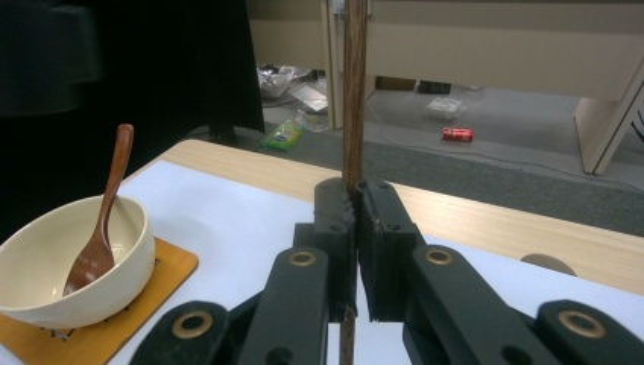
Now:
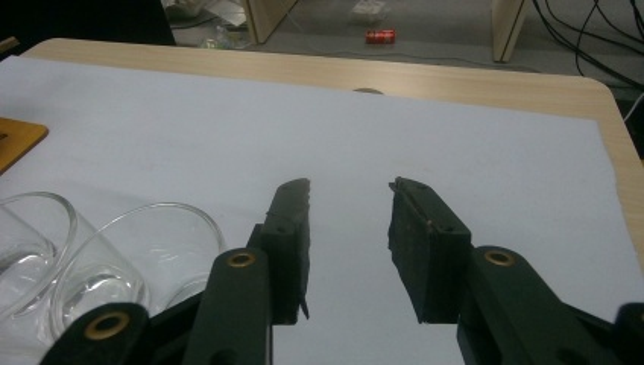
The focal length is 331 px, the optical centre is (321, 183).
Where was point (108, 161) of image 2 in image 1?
hidden
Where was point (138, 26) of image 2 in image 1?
[234, 107]
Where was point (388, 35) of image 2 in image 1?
[465, 134]
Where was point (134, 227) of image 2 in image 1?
out of view
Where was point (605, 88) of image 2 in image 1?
out of view
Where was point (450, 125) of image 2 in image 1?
out of view
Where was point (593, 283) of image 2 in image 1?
out of view
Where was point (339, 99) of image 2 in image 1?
[530, 278]
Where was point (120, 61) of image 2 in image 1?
[257, 175]
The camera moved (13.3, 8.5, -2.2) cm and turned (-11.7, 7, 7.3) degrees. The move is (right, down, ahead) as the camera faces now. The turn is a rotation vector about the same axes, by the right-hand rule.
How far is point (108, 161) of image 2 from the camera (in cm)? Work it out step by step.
In image 1: hidden, so can't triangulate
Depth by eye: about 31.0 cm
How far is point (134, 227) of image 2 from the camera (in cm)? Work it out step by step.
In image 1: out of view, so can't triangulate
Depth by eye: about 16.3 cm
